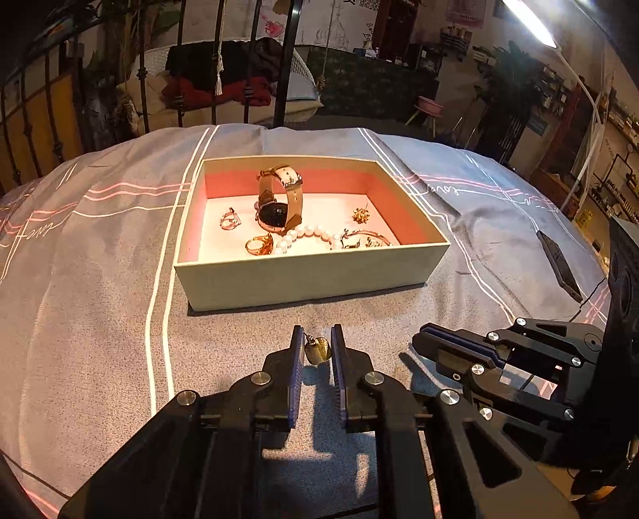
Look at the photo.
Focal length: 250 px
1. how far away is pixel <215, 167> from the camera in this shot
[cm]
approximately 22 centimeters
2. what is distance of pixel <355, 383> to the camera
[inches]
approximately 3 inches
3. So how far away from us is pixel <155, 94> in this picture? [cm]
approximately 85 centimeters
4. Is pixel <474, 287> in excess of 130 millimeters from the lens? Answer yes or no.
yes
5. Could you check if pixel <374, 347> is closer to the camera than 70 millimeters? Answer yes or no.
no
